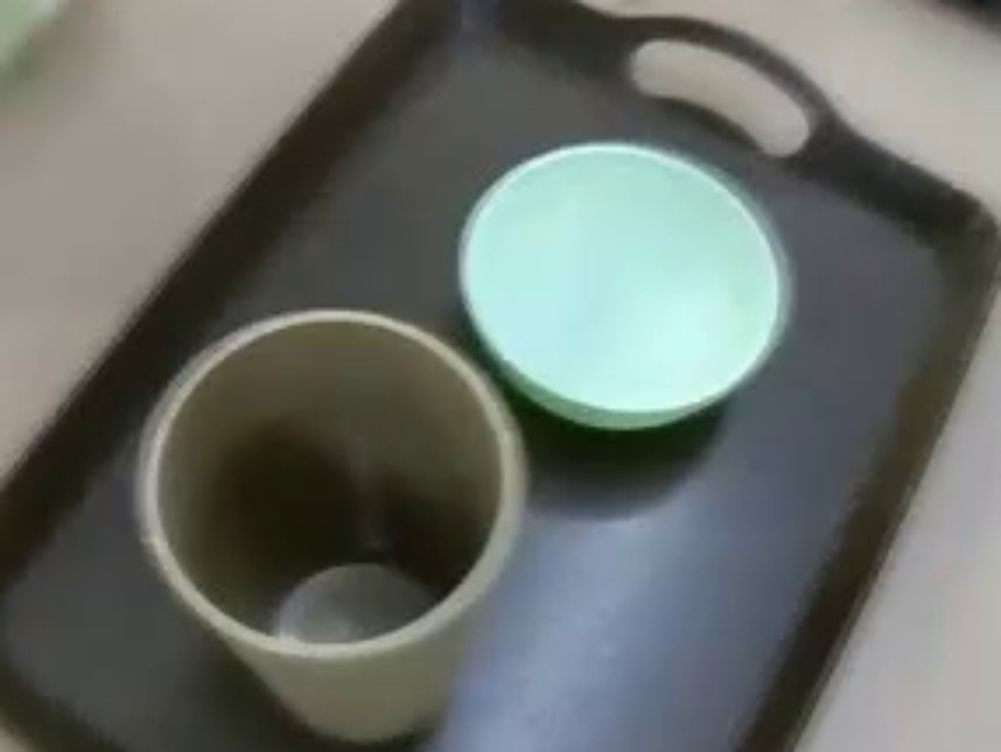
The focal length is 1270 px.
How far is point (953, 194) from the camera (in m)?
0.499
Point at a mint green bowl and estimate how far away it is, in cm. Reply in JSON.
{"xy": [621, 267], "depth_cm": 45.4}
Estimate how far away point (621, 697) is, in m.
0.433
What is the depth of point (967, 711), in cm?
43.1
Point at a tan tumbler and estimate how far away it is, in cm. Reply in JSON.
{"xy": [334, 459], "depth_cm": 37.6}
